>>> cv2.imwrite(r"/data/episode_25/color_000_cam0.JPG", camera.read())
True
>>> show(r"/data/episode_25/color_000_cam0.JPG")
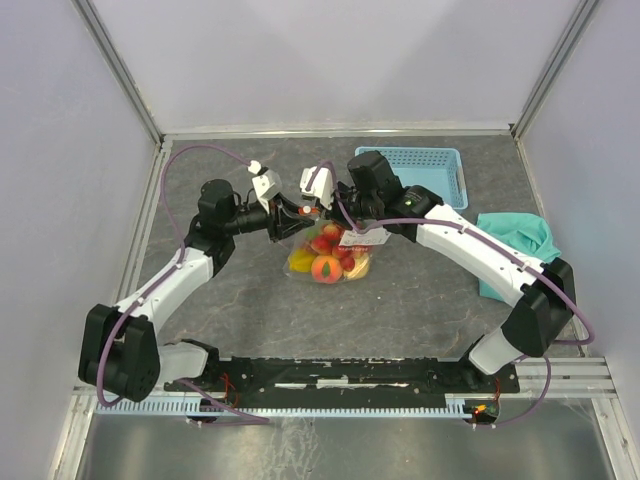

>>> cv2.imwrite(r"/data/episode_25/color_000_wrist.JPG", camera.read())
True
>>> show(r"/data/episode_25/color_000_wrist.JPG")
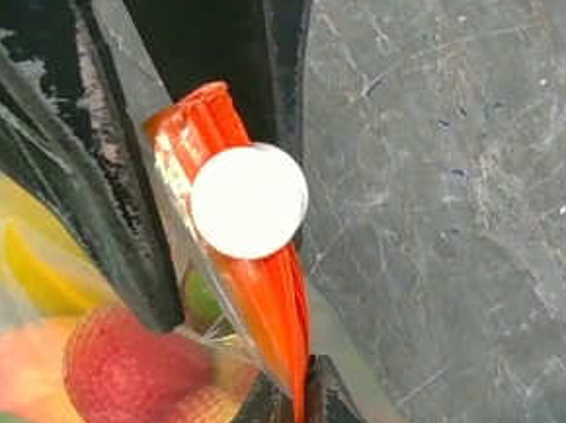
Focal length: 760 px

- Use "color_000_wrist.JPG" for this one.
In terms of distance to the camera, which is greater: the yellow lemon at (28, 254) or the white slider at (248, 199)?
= yellow lemon
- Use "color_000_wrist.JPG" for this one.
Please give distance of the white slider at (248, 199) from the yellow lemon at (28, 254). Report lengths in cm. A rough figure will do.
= 26
